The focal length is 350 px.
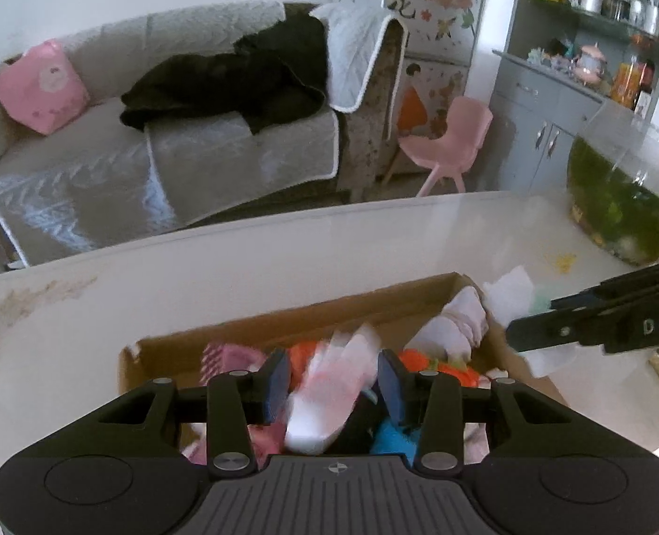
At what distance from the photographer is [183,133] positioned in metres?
0.91

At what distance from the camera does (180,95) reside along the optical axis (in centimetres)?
89.2

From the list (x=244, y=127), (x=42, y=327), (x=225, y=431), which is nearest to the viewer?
(x=225, y=431)

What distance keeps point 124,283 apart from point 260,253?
0.17m

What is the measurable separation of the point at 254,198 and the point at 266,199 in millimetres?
58

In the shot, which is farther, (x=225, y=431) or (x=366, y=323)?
(x=366, y=323)

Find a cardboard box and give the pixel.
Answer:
(291, 322)

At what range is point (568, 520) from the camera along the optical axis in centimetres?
3.5

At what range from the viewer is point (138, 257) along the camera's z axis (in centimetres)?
39.0

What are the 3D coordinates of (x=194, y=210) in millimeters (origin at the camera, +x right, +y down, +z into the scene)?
(-419, -180, 1034)

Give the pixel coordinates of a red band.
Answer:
[334, 395]

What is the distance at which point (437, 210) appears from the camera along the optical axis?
1.724ft

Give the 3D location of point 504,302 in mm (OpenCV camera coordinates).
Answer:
(104, 20, 190)

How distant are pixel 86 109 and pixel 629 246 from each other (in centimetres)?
169.1

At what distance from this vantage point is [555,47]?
106.2 cm

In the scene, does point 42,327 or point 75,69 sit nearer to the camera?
point 42,327

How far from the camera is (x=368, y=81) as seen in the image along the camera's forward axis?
955 millimetres

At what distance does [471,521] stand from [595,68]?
1356mm

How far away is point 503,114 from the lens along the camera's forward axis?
121.7cm
